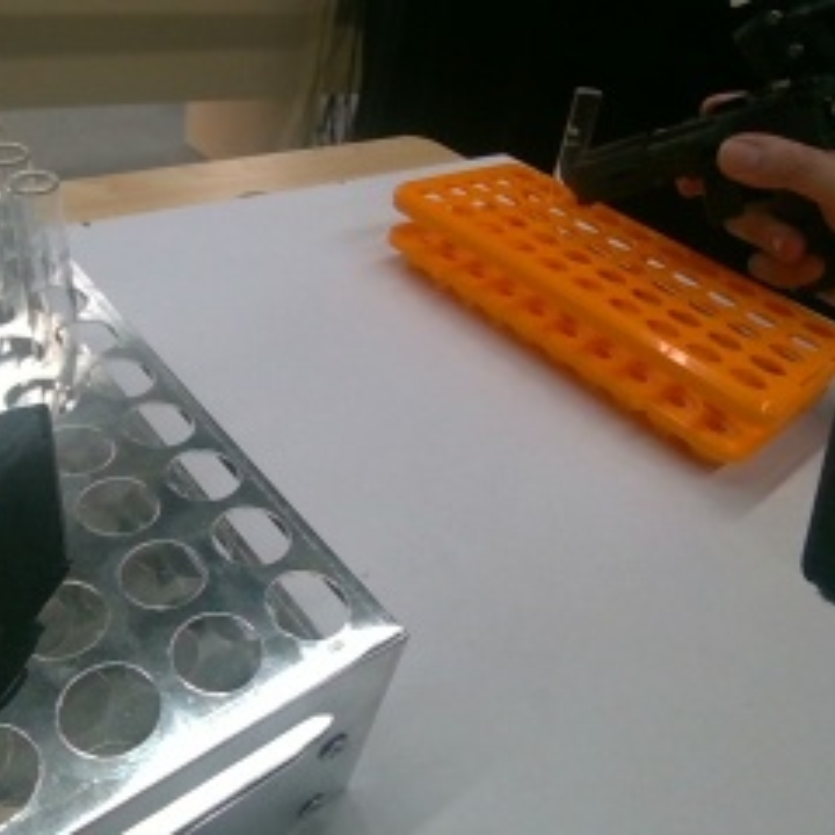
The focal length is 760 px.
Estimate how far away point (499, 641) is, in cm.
26.3
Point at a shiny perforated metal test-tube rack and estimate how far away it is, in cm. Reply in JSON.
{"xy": [182, 725], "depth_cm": 14.3}
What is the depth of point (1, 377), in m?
0.210
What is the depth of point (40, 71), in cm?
148.3
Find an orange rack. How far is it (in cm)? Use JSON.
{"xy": [704, 353], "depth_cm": 35.8}
